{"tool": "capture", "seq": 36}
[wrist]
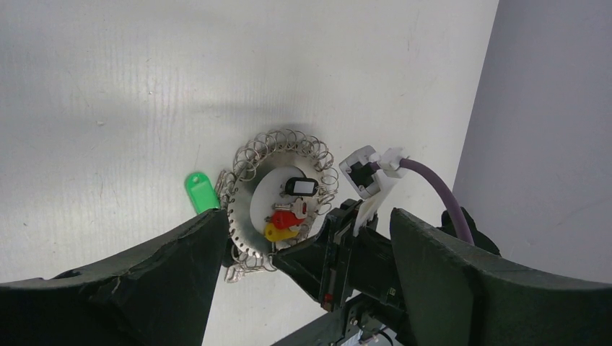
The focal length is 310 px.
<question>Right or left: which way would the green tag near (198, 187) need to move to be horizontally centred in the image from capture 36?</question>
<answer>right</answer>
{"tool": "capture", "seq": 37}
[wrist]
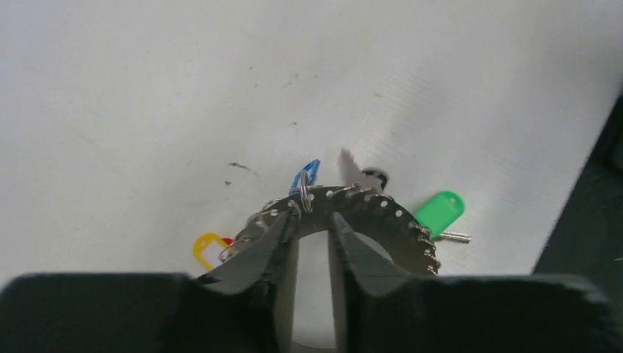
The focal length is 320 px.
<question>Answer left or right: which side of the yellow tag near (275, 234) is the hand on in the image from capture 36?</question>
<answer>right</answer>
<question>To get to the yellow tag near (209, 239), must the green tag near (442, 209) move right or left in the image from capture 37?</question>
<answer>left</answer>
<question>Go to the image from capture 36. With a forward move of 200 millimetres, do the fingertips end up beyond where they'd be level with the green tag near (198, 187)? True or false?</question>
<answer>true</answer>
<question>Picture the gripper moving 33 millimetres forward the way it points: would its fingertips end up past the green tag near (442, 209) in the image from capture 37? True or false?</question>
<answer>false</answer>
